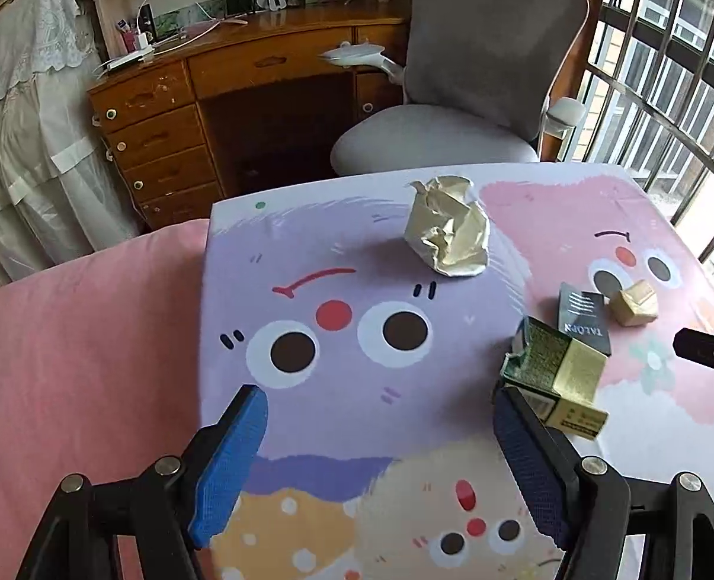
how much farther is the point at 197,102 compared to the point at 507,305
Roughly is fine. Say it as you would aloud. seven hundred twenty-three millimetres
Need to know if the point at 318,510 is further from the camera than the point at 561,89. no
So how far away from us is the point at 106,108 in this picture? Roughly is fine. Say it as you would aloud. nine hundred ninety millimetres
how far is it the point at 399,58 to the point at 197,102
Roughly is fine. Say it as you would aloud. seven hundred thirty-eight millimetres
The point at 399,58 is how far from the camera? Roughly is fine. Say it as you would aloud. one thousand seventy-three millimetres
